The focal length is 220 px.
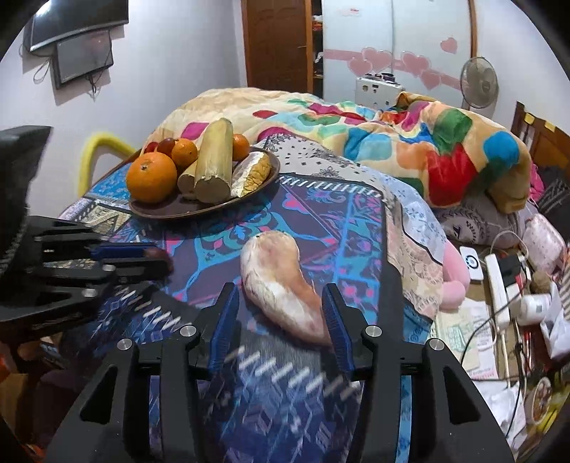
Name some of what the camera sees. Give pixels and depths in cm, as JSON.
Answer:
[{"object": "pale tuber", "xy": [281, 281], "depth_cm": 13.2}]

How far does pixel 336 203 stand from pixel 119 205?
0.960 feet

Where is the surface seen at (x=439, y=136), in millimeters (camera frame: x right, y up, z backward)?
(460, 287, -458)

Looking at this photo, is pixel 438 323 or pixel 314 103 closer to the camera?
pixel 438 323

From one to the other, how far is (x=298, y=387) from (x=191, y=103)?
3.015ft

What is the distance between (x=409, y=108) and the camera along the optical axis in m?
0.670

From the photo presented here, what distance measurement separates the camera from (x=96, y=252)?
0.390 ft

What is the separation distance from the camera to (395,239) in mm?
195

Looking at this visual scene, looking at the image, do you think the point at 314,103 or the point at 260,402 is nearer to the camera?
the point at 260,402

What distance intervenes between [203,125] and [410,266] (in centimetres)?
66.0

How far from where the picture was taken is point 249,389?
0.100 m

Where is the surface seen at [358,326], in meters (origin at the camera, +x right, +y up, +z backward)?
(0.033, -0.037, -0.081)

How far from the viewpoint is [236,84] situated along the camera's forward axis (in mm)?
2254

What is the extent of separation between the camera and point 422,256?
1.135ft

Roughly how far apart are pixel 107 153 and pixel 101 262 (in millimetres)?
1429

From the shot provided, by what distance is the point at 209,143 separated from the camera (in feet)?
0.674

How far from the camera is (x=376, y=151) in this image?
453 mm

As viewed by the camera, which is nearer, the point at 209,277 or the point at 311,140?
the point at 209,277
